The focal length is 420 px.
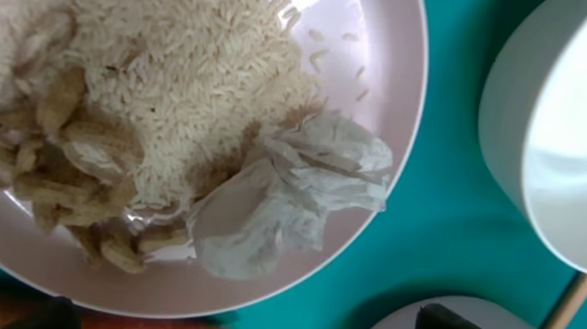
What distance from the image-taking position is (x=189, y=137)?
0.499ft

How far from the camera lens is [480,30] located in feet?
0.57

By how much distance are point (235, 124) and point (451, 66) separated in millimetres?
90

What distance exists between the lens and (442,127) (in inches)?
7.29

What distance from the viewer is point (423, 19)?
14.4 cm

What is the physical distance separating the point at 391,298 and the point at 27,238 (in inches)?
6.70

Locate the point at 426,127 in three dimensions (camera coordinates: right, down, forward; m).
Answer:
(0.055, -0.016, 0.184)

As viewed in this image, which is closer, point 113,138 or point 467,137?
point 113,138

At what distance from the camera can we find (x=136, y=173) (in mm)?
153

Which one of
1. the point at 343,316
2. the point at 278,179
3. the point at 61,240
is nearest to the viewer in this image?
the point at 278,179

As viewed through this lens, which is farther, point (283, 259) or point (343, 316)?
point (343, 316)

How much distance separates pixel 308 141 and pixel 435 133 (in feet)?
0.22

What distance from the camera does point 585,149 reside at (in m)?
0.20

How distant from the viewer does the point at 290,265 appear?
0.18 meters

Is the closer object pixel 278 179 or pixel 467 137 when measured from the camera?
pixel 278 179

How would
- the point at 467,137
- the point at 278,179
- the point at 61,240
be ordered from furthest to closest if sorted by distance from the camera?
the point at 467,137 → the point at 61,240 → the point at 278,179

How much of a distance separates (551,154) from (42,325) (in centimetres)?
20.5

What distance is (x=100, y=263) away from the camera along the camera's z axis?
16.8 centimetres

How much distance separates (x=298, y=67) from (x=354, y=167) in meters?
0.04

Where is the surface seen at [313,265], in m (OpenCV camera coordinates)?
(0.008, 0.042, 0.176)

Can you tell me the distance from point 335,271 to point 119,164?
0.11m

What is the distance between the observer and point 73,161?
0.466 ft

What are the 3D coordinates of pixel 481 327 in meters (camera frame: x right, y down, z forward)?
(0.082, 0.072, 0.193)
